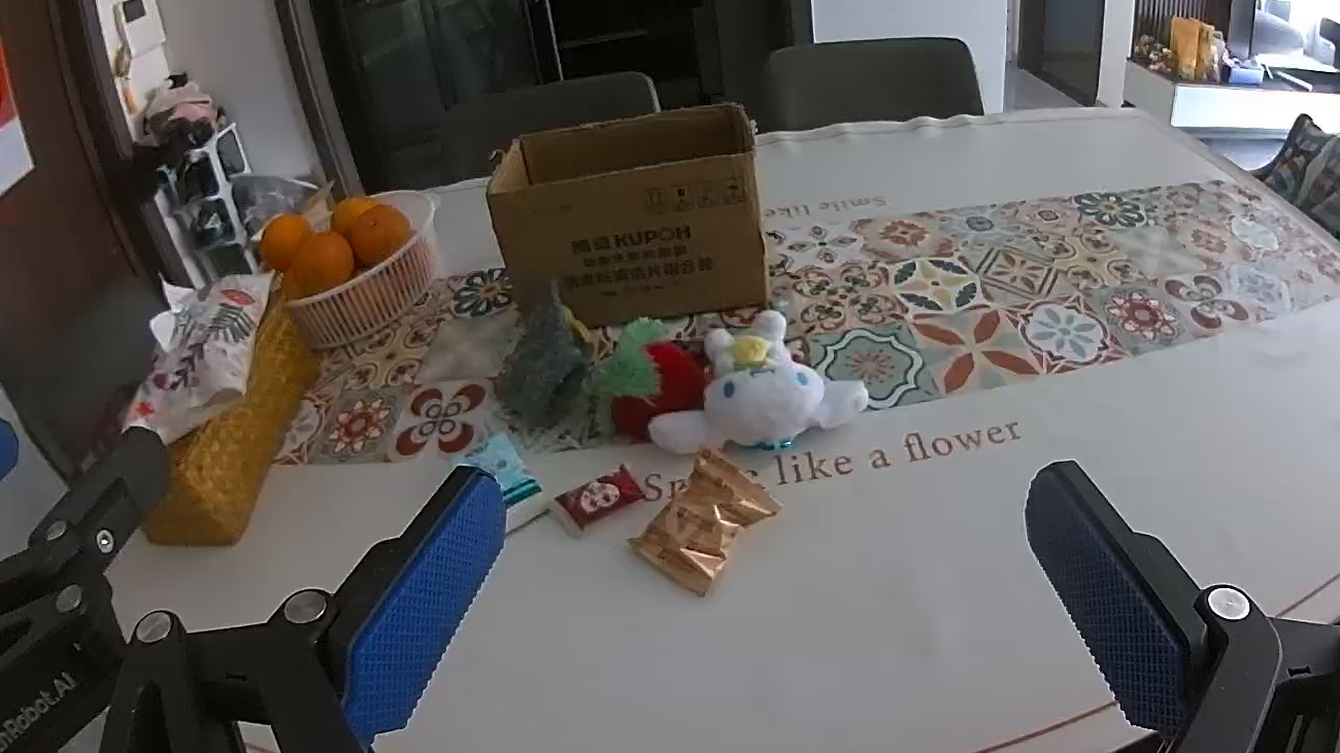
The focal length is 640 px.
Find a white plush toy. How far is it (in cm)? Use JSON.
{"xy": [762, 397], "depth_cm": 42.4}
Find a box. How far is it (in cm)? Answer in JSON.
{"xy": [641, 211], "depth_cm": 52.1}
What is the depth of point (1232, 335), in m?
0.488
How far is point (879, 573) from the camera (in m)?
0.358
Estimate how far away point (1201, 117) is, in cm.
231.4
